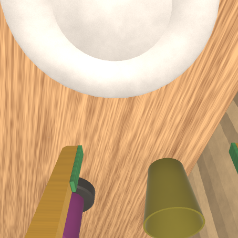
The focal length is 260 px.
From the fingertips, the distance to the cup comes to 27.0 cm.
